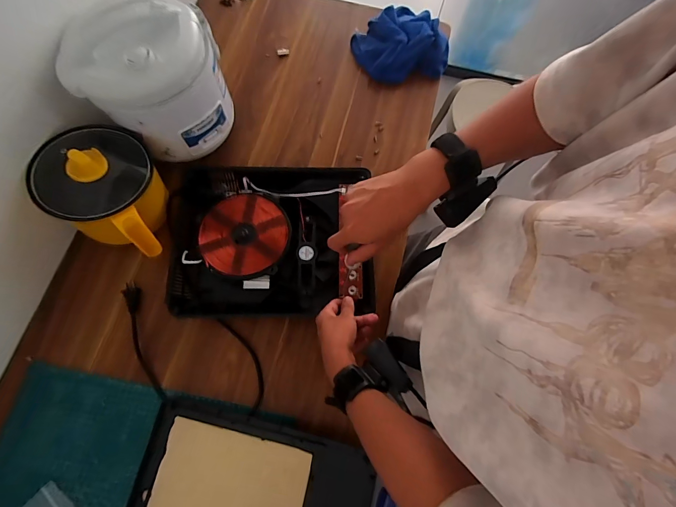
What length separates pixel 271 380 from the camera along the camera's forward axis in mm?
571

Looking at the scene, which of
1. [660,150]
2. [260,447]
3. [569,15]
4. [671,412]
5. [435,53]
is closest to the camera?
[671,412]

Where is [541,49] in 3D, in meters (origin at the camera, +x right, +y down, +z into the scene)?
(0.932, -0.937, 1.542)

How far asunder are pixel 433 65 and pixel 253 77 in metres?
0.40

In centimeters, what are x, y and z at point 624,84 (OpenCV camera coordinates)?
(24.5, -14.4, 28.7)

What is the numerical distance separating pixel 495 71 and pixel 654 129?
174.9cm

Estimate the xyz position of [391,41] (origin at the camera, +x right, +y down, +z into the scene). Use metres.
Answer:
(0.116, -0.465, 0.736)

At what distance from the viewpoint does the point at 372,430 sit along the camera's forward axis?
36.6 cm

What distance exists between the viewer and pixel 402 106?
2.430 feet

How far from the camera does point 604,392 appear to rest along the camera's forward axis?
0.18 m

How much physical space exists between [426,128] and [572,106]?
0.44 m

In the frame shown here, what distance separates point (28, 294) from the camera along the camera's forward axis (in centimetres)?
59.2

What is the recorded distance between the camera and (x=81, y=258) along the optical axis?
63.5cm

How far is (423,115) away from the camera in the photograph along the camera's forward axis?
74.4 cm

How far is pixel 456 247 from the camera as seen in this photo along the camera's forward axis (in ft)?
1.22

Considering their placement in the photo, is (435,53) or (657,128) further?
(435,53)

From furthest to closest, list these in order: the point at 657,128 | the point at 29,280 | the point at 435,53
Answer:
1. the point at 435,53
2. the point at 29,280
3. the point at 657,128

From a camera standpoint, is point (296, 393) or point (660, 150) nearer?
point (660, 150)

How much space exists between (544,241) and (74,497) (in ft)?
2.42

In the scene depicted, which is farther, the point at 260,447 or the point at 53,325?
the point at 53,325

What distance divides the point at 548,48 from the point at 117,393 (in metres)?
2.02

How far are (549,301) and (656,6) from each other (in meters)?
0.23

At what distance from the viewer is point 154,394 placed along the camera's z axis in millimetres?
564
